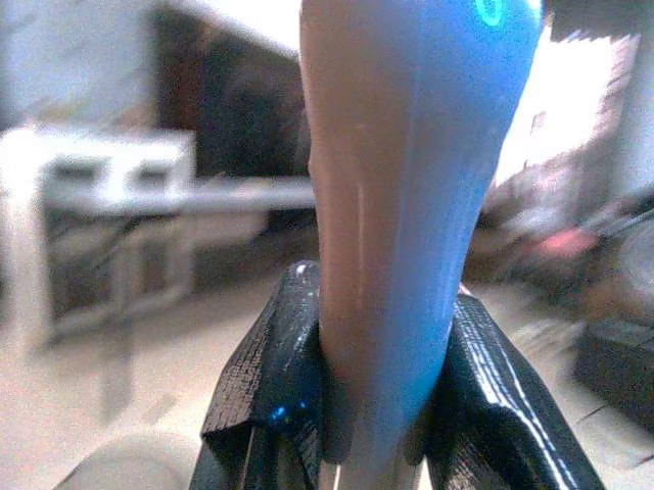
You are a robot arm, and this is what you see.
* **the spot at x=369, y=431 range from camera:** 2.6 inches.
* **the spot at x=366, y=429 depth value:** 2.6 inches.
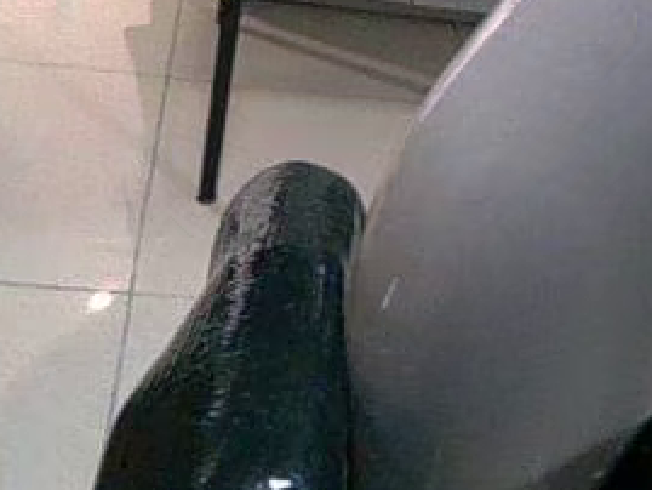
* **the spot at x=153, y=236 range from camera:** 45.6 inches.
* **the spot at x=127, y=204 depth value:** 47.0 inches.
